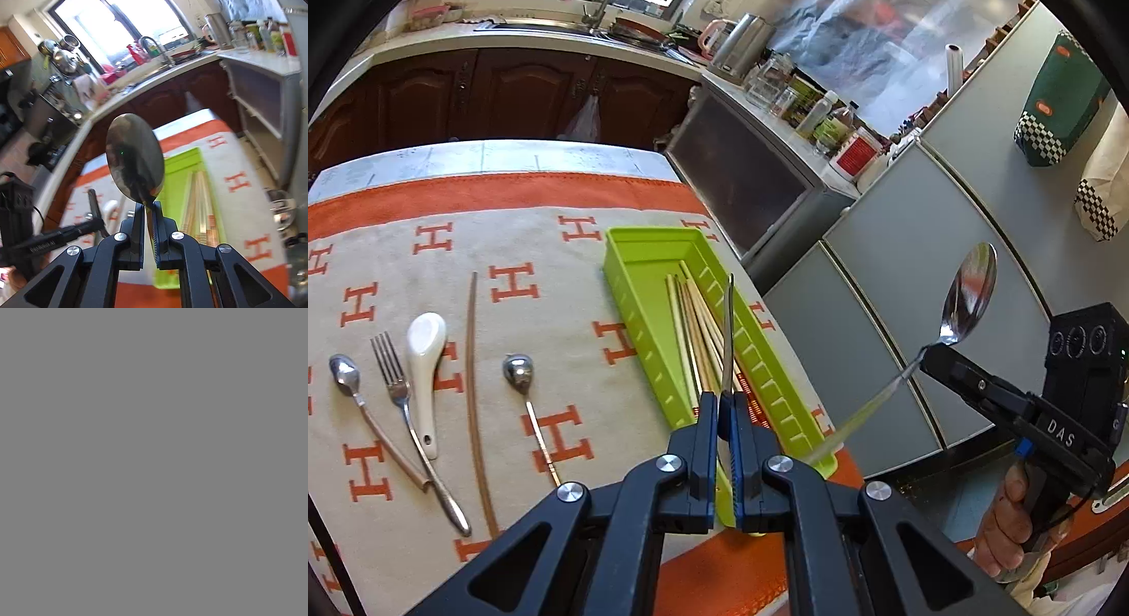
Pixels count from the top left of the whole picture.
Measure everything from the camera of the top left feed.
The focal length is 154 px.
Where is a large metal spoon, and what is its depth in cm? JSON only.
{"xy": [135, 157], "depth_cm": 9.0}
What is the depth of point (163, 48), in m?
1.18
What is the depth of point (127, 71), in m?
1.37
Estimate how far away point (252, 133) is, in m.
0.93
